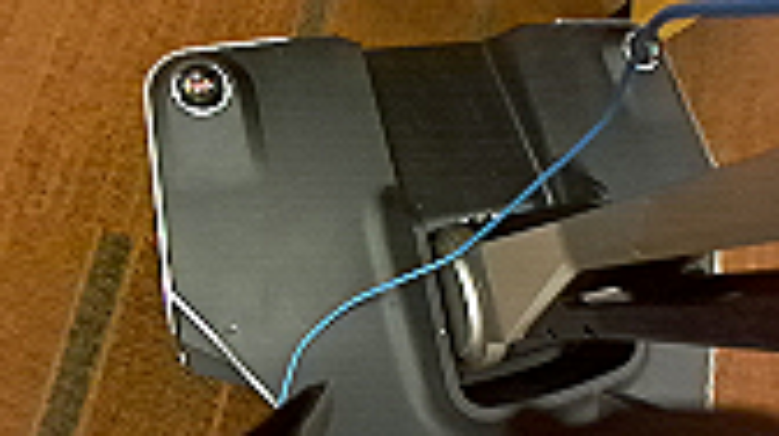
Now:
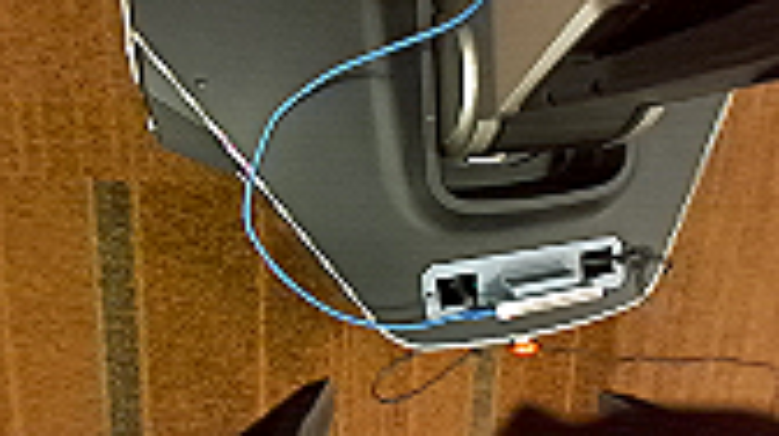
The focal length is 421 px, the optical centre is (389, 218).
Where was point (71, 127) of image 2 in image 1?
[102, 181]
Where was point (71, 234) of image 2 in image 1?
[62, 277]
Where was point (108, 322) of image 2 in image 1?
[60, 378]
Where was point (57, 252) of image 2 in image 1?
[41, 292]
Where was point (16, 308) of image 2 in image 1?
out of view
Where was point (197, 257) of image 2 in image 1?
hidden
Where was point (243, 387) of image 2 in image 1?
out of view
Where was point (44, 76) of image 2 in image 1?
[96, 136]
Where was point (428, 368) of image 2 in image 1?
out of view
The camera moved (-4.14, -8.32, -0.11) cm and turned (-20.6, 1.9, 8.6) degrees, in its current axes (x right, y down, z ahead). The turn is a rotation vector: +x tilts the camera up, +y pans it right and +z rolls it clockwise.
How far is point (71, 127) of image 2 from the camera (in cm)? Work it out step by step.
Same point in image 1: (102, 181)
Lens distortion: small
Corrected for the turn = (102, 181) rotated by (20.6, -1.9, -8.6) degrees = (41, 66)
Parallax in y = 66 - 127 = -61 px
Pixels from centre = 66 - 218 = -152 px
Depth = (focal length × move down - pixels from centre × move ahead) / parallax = (421 × (-8.32) - (-152) × (-0.11)) / (-61) = (-3502.72 - 16.72) / (-61) = -3519.44 / (-61) = 57.7 cm
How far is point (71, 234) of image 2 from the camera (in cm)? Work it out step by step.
Same point in image 1: (62, 277)
Lens distortion: small
Corrected for the turn = (62, 277) rotated by (20.6, -1.9, -8.6) degrees = (43, 175)
Parallax in y = 175 - 234 = -59 px
Pixels from centre = 175 - 218 = -43 px
Depth = (focal length × move down - pixels from centre × move ahead) / parallax = (421 × (-8.32) - (-43) × (-0.11)) / (-59) = (-3502.72 - 4.73) / (-59) = -3507.45 / (-59) = 59.4 cm
